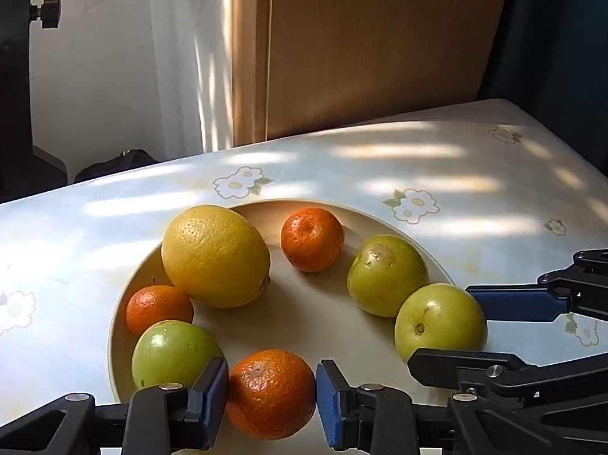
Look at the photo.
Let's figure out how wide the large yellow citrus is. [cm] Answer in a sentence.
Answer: That'd be about 6.2 centimeters.
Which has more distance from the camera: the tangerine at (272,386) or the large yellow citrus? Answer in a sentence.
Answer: The farther one is the large yellow citrus.
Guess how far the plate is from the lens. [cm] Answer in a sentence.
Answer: The camera is 24.9 centimeters from the plate.
